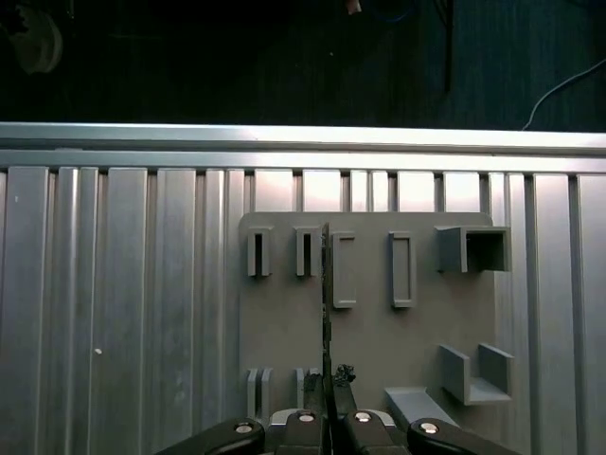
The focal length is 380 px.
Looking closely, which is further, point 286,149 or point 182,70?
point 182,70

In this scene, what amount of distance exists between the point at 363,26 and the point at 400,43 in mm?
127

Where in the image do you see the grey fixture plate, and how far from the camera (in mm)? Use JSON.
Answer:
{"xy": [285, 323], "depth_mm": 297}

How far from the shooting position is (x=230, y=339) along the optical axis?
11.75 inches

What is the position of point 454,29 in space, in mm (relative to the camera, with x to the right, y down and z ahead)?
(490, -647, 1186)

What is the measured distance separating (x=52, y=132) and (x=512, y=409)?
43.8 cm

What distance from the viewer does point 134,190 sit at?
302 mm

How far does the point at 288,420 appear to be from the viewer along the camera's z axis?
0.11 metres

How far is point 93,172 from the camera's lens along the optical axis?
30.0 cm

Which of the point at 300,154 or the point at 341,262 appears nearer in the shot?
the point at 341,262

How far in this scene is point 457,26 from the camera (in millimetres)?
1190

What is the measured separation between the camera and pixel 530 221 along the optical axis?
0.32 meters

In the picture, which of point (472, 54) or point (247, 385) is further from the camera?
point (472, 54)

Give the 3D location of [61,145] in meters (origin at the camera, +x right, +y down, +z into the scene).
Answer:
(-0.197, -0.071, 0.304)

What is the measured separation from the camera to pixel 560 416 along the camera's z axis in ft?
1.01

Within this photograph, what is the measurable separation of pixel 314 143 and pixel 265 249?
10.0 cm

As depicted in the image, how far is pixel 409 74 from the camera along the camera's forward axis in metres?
1.16

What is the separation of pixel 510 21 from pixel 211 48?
0.96 m
